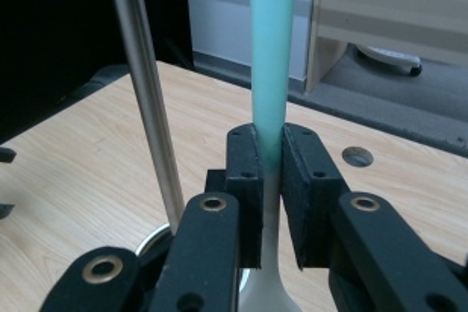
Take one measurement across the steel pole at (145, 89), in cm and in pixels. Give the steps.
Real size ≈ 1.7 cm
Endpoints: (136, 92), (159, 86)
Size in the image = √((159 - 136)² + (92 - 86)²) = 24 px
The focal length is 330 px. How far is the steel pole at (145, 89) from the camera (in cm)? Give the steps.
Distance = focal length · real size / size in the image = 330 · 1.7 / 24 = 23.4 cm
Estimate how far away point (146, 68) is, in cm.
22.5
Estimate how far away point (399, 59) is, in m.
1.833
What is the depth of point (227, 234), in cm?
6.1
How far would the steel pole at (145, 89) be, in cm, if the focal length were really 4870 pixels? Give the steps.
Distance = focal length · real size / size in the image = 4870 · 1.7 / 24 = 345.0 cm
